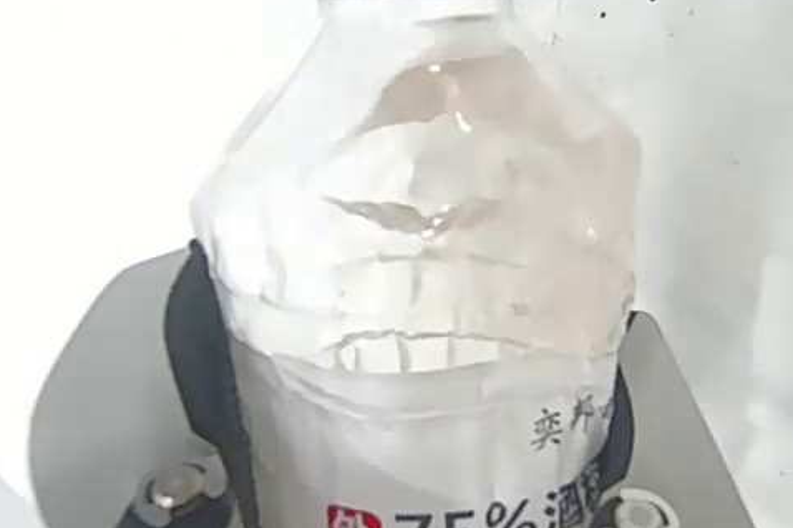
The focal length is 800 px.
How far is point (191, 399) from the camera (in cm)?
10.4
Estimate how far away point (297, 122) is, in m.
0.093
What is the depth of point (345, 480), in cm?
10.1
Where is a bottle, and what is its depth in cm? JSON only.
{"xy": [415, 229], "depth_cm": 8.9}
